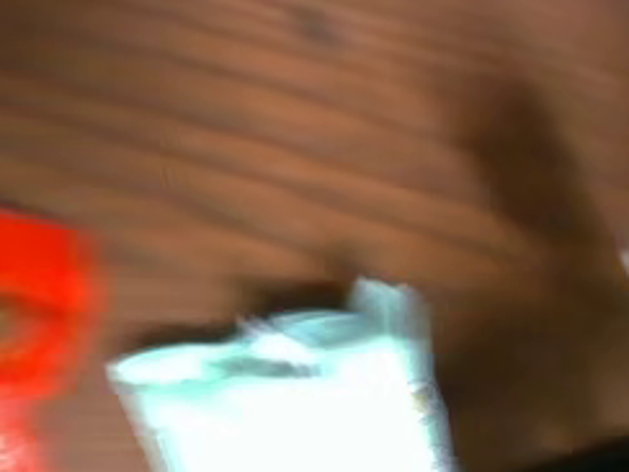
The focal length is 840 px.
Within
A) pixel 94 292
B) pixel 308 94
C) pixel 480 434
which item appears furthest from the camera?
pixel 480 434

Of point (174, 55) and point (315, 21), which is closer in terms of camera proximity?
point (174, 55)

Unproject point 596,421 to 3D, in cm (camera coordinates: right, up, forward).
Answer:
(10.5, -7.1, 33.3)

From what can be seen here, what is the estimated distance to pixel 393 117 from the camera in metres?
0.294

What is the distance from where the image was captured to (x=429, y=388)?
29.3 cm

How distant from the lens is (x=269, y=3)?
0.273m

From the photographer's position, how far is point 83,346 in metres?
0.230

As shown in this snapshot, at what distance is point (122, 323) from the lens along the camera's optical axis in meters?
0.237

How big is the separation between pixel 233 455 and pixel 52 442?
0.057 meters

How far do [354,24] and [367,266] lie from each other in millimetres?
79

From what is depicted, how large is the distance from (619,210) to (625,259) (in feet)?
0.062

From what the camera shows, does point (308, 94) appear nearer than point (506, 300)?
Yes

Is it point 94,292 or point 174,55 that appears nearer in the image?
point 94,292

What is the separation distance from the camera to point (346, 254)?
28.0cm

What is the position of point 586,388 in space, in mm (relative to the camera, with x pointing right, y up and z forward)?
(100, -58, 331)

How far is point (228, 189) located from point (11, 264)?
7.4 cm

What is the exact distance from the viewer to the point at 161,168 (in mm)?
248

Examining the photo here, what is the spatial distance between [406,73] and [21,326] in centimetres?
16.2

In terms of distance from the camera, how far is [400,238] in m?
0.292

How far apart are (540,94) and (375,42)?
73 millimetres

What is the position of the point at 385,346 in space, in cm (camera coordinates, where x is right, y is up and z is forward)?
(2.2, -3.7, 28.0)

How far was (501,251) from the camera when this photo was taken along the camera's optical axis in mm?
315

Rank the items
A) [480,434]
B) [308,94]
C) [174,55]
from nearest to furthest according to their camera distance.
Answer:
1. [174,55]
2. [308,94]
3. [480,434]
